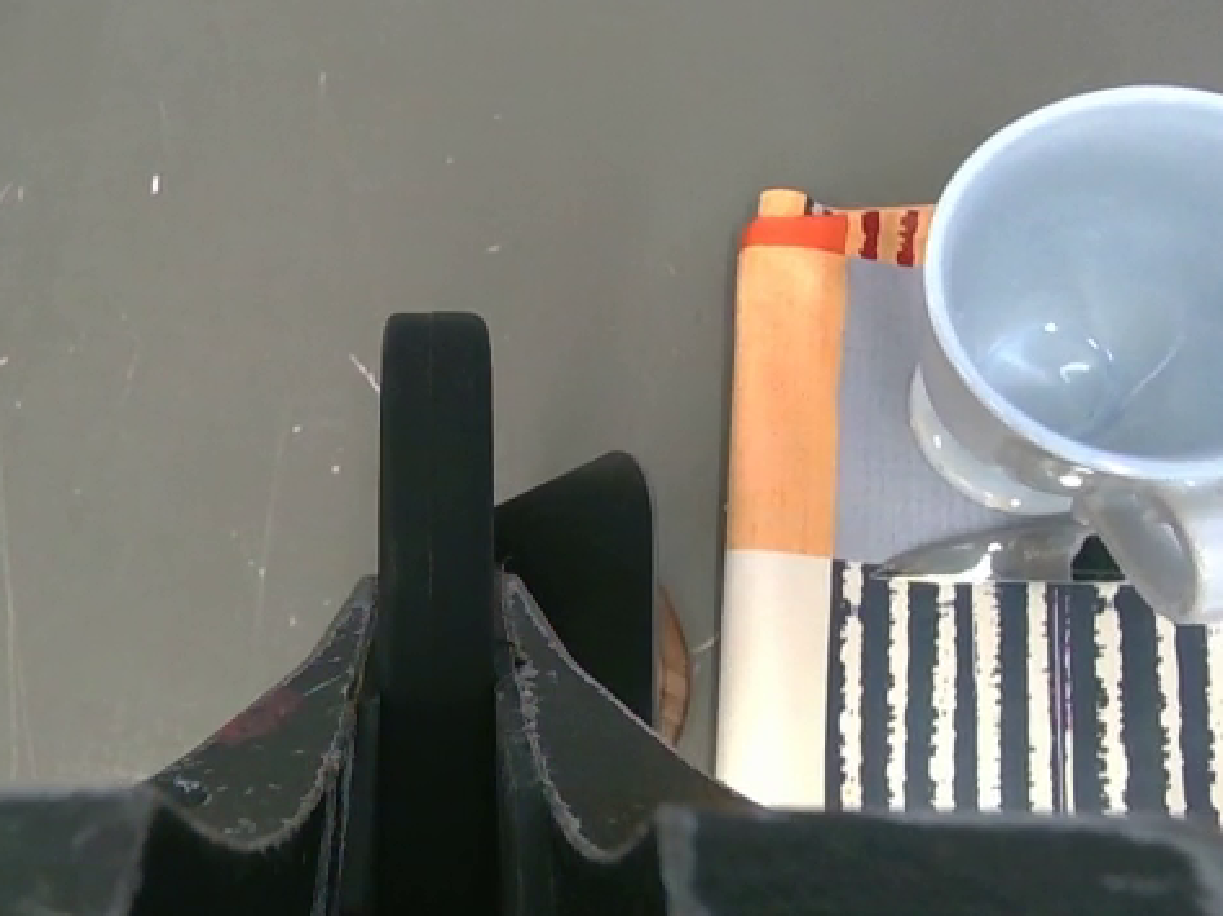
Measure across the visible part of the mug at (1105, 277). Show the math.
Physical span ≈ 10.3 cm
Endpoints: (1105, 91), (1105, 542)
Apparent span = 542 - 91 = 451 px
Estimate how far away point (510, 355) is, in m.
0.34
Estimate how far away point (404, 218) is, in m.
0.36
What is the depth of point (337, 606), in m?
0.33
